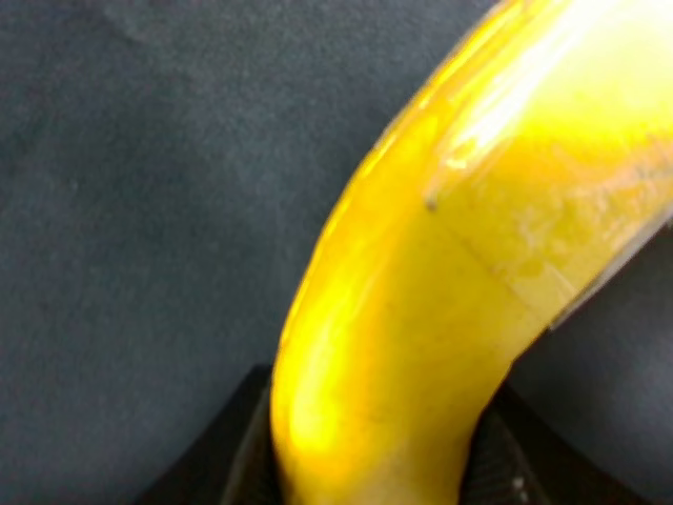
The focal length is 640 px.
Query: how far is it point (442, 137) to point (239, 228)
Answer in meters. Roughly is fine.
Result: roughly 0.04 meters
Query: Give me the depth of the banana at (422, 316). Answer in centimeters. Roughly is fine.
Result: Somewhere near 8 centimeters.
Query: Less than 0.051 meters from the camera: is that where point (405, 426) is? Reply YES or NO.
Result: NO.
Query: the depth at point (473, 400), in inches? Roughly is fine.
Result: 3 inches from the camera.
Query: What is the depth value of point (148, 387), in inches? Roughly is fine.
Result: Around 5 inches.
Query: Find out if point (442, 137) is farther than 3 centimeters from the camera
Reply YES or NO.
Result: YES.
